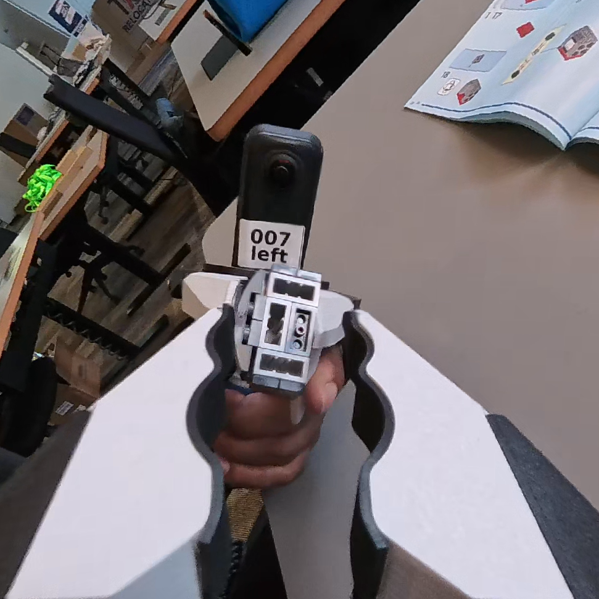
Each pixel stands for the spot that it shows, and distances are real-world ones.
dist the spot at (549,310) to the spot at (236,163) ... 133.2 centimetres
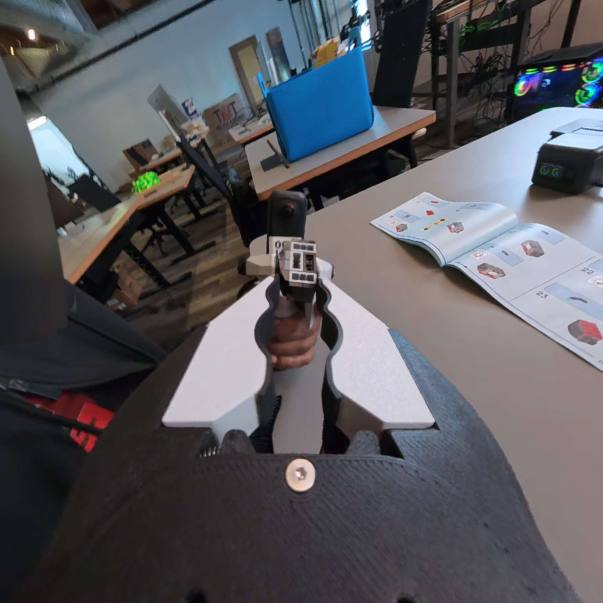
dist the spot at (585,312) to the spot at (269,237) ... 34.0 centimetres
